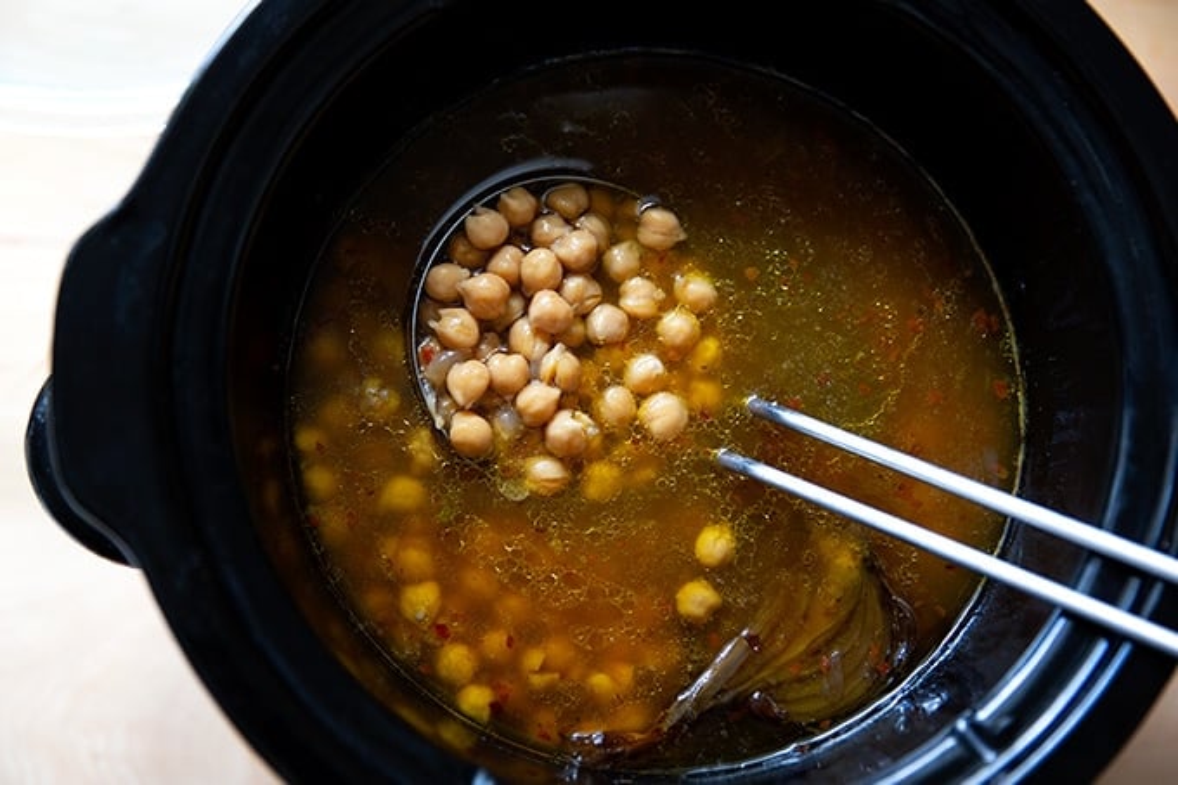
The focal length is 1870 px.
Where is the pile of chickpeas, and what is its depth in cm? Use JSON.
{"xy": [562, 326], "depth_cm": 54.5}
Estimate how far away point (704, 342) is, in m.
0.548
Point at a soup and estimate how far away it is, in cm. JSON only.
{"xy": [650, 508], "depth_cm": 53.9}
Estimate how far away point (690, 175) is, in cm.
55.6
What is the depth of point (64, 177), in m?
0.573
